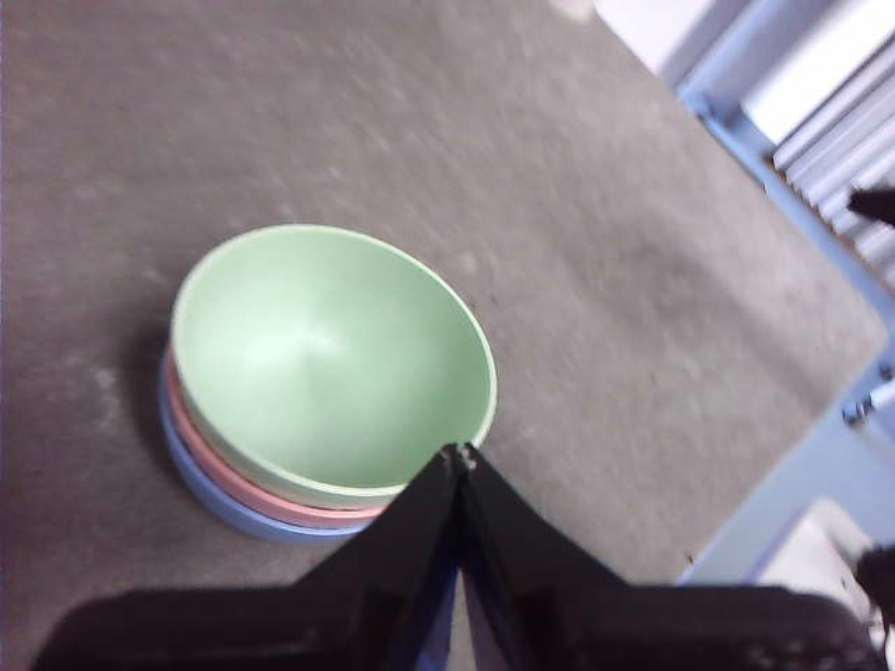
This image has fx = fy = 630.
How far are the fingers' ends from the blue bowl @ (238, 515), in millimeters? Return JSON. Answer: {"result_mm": 188}
